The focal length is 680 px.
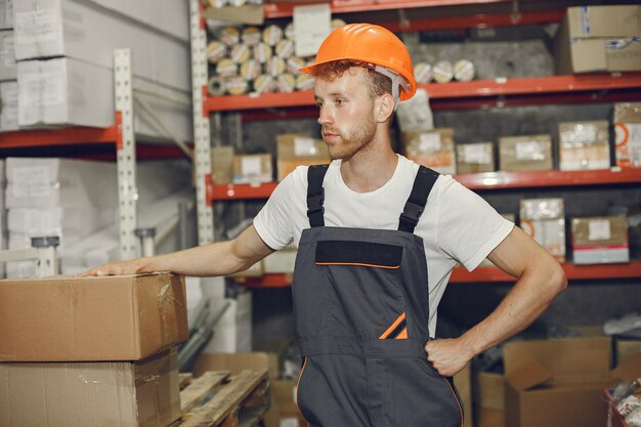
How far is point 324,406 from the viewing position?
5.97 feet

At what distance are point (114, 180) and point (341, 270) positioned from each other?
2533 mm

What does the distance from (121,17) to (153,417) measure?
2373 millimetres

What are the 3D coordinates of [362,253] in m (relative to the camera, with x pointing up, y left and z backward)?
(-0.11, -0.12, -1.84)

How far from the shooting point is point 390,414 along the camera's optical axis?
69.4 inches

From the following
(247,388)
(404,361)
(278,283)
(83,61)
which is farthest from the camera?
(278,283)

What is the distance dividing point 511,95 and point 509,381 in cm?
178

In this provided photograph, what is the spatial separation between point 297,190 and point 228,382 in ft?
3.90

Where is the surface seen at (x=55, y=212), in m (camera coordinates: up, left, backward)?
(0.01, 1.35, -3.45)

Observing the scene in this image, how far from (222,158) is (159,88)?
1.87 feet

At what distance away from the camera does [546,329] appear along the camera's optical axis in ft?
14.4

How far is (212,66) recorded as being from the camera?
4277 mm

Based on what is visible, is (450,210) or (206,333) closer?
(450,210)

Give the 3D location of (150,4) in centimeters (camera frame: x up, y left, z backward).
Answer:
(121, 99, -394)

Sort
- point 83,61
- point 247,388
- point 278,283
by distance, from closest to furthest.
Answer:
1. point 247,388
2. point 83,61
3. point 278,283

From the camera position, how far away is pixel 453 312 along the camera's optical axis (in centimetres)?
458

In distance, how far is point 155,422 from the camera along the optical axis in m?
2.06

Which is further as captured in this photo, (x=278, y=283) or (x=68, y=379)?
(x=278, y=283)

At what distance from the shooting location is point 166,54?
416cm

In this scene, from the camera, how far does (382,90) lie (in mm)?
2002

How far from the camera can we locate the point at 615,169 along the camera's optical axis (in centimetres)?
372

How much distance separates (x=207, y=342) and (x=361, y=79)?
2.36 metres

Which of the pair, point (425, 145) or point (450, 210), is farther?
point (425, 145)
